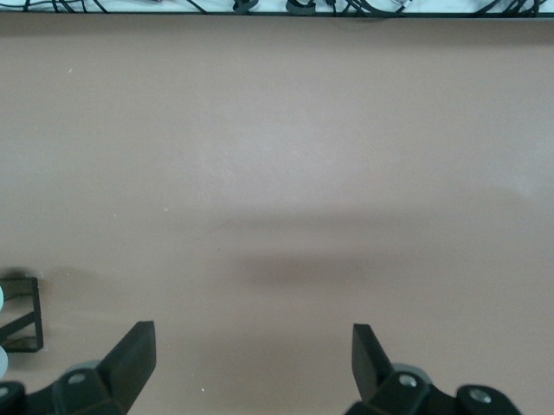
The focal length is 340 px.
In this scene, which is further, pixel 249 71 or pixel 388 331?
pixel 388 331

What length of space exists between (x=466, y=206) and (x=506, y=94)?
19.1cm

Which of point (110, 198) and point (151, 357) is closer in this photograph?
point (151, 357)

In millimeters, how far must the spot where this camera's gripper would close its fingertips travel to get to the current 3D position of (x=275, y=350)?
459

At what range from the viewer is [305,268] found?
0.569 meters

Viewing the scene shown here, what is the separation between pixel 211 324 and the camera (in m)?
0.580

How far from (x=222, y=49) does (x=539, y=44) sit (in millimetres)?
509

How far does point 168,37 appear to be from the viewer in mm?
538

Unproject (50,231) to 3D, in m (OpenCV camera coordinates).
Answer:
(-0.392, 0.039, 0.570)

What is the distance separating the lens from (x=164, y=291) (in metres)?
0.576

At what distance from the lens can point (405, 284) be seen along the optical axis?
0.569 metres

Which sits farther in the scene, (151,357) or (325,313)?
(325,313)

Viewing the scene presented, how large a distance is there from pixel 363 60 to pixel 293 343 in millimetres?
490

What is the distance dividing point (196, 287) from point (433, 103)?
499mm

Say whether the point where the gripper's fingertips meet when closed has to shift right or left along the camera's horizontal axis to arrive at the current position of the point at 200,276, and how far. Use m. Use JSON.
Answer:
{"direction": "left", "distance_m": 0.124}

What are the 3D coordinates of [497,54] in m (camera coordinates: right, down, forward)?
(0.351, -0.248, 0.534)

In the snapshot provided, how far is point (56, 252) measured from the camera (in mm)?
573

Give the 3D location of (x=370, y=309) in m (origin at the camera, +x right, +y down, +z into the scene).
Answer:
(0.158, 0.172, 0.574)

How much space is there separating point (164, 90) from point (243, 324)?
416mm

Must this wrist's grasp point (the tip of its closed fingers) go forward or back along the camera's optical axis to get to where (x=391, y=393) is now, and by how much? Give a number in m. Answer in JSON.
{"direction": "back", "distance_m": 0.065}

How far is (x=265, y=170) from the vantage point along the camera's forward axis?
555 mm

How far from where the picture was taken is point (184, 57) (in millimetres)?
541

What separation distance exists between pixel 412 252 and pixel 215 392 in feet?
1.394

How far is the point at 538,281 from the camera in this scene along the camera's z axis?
56.6 cm

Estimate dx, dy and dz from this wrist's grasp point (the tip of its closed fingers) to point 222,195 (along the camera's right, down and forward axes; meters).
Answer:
(-0.084, -0.081, 0.396)
